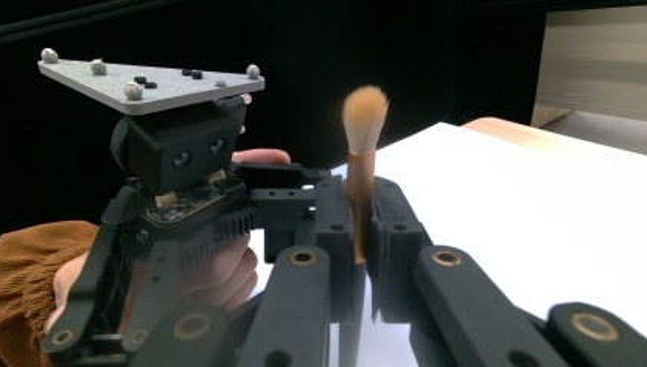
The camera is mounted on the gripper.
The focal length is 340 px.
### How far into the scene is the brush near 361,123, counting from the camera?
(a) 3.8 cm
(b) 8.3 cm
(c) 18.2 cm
b

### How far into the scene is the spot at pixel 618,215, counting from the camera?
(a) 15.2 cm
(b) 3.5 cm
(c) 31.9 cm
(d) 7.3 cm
c

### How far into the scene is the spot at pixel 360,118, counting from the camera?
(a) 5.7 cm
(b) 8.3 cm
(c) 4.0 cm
b

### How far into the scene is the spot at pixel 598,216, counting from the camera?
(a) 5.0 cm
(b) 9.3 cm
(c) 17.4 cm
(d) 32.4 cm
d

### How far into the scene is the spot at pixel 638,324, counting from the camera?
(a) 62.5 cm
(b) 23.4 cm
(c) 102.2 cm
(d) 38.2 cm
b

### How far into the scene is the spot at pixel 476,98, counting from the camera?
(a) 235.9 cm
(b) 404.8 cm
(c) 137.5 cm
c

